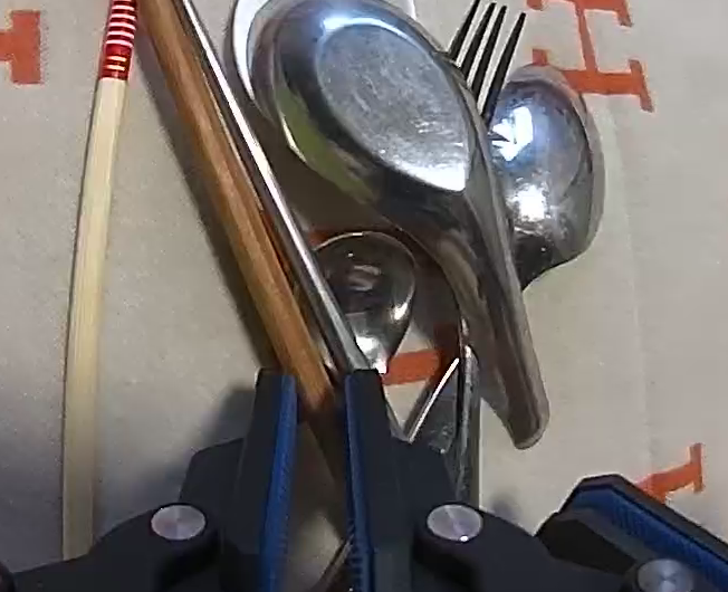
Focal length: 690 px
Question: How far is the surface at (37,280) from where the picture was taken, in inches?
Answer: about 4.7 inches

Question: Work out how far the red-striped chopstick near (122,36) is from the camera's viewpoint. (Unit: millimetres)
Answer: about 127 millimetres

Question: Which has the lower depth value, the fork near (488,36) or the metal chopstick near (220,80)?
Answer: the metal chopstick

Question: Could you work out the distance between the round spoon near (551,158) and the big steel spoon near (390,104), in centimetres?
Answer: about 5.7 centimetres

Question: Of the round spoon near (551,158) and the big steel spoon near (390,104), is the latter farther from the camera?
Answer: nope

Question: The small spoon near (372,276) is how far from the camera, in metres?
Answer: about 0.144 metres

